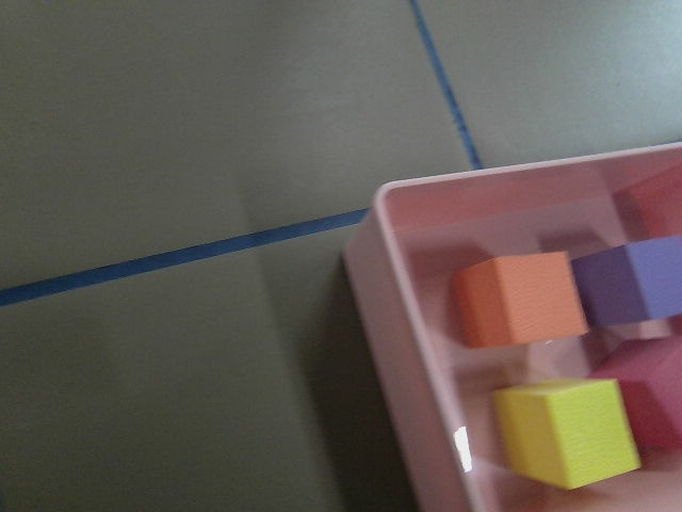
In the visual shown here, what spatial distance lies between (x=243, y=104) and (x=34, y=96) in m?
0.141

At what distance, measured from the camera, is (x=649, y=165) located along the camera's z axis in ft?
1.317

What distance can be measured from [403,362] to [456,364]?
3.76 inches

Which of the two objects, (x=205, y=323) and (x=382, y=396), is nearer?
(x=205, y=323)

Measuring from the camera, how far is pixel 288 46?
0.403 metres

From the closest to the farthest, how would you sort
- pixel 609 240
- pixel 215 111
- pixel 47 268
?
pixel 47 268 → pixel 215 111 → pixel 609 240

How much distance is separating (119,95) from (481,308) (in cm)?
30.3

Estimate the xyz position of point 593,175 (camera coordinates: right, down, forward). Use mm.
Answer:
(193, -64, 381)

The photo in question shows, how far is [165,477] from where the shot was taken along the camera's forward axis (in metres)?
0.307

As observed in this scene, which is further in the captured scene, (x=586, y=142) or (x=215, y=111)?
(x=586, y=142)

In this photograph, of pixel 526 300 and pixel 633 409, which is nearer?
pixel 526 300

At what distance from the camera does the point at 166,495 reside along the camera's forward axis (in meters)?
0.305

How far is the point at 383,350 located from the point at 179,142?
0.679ft

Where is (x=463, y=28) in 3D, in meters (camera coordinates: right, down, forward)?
(0.113, -0.215, 0.463)

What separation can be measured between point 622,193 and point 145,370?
44.3 centimetres

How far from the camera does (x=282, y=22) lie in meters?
0.407

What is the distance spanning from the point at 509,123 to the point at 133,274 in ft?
1.128

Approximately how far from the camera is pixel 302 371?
0.344 metres

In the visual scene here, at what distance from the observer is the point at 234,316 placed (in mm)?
341

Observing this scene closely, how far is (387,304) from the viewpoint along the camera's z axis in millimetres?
303

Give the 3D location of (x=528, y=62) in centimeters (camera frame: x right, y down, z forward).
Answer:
(17.9, -18.9, 47.6)

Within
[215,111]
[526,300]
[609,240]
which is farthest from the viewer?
[609,240]

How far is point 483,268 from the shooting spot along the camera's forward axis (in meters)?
0.359
